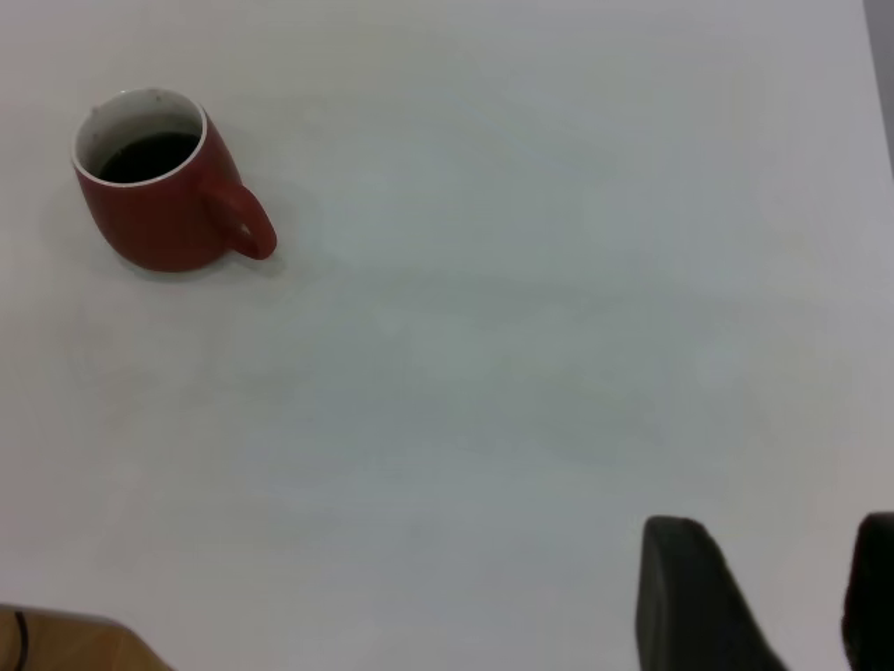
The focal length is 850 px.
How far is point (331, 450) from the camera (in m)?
0.520
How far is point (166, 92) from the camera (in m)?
0.535
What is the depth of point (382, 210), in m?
0.607
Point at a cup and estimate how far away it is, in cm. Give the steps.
Location: (155, 225)
Edge pixels: (99, 230), (229, 154)
Size in pixels = sqrt((229 - 99)^2 + (230 - 154)^2) = 151 px
Physical size: about 9.6 cm
Depth = focal length * physical size / size in pixels = 850 * 9.6 / 151 = 54.0 cm
